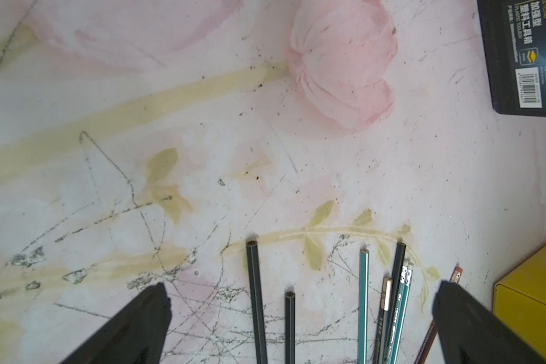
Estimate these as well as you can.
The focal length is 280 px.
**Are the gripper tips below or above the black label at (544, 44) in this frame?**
Below

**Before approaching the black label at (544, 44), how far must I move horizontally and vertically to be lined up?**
Right: 22.9 cm / up: 4.2 cm

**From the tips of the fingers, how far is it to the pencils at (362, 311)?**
17.7 cm

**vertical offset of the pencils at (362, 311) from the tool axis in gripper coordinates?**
Down: 14.2 cm

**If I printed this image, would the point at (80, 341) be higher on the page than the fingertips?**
No

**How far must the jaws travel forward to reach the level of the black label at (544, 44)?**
21.4 cm

